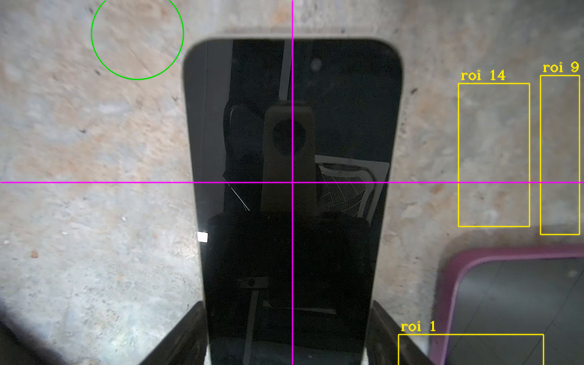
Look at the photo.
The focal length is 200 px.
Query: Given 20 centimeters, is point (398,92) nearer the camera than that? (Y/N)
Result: Y
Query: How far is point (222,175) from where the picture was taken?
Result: I'd say 8.1 centimeters.
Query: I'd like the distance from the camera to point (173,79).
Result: Depth: 7.4 centimeters.
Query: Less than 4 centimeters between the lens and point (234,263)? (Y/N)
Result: N
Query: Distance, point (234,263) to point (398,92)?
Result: ~8.9 centimeters
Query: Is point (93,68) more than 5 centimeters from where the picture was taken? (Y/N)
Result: Y
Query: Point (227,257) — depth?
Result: I'd say 8.8 centimeters.
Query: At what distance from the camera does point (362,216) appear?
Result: 8.3 centimeters from the camera.
